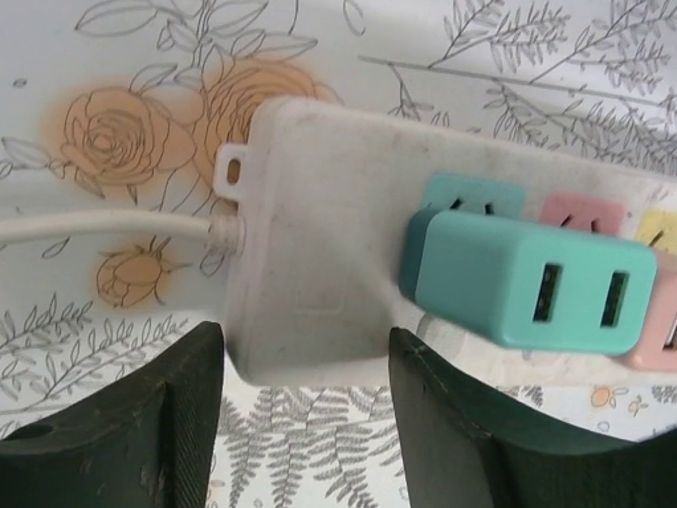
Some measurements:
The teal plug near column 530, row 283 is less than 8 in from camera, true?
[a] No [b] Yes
b
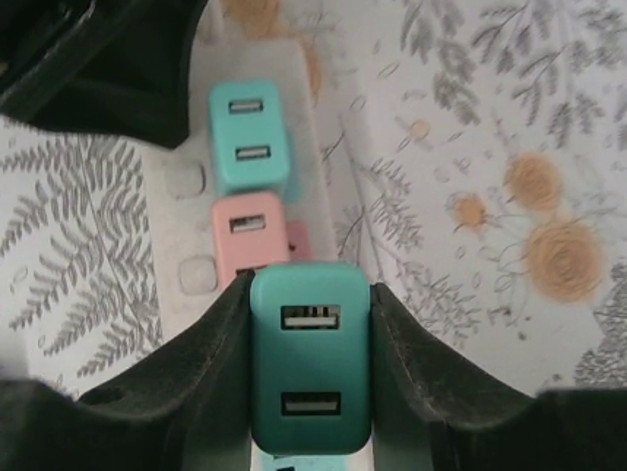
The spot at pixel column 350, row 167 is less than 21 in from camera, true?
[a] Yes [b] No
a
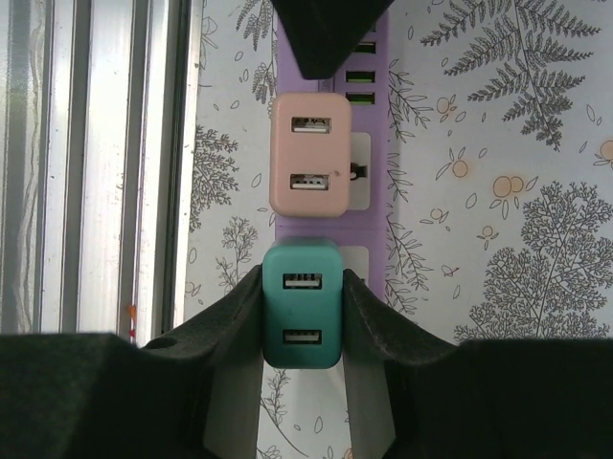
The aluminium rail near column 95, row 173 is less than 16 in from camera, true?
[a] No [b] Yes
b
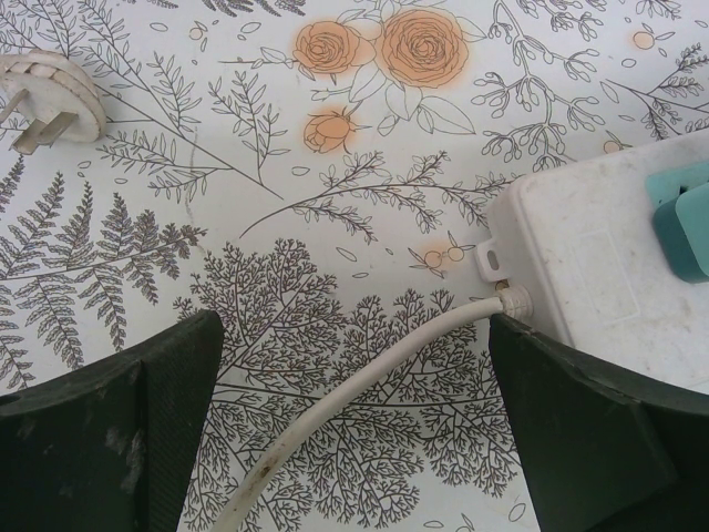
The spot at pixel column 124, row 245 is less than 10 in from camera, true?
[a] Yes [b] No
a
